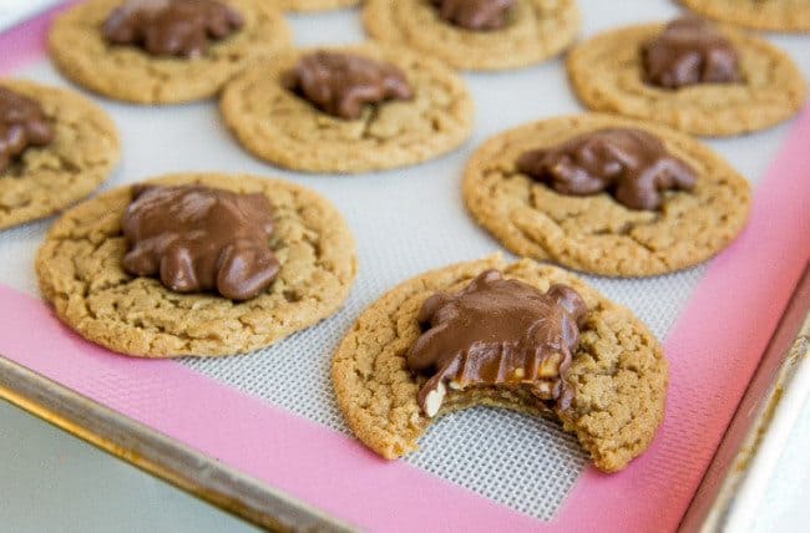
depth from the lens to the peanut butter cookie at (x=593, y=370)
Its depth is about 14.5 in.

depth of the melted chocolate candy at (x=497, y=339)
Its depth is about 14.0 in.

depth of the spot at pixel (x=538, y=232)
Its depth is about 16.5 in.

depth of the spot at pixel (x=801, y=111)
Its depth is about 19.1 in.

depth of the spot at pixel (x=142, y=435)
Its depth is about 12.9 in.

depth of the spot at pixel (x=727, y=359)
Its depth is about 15.1 in.

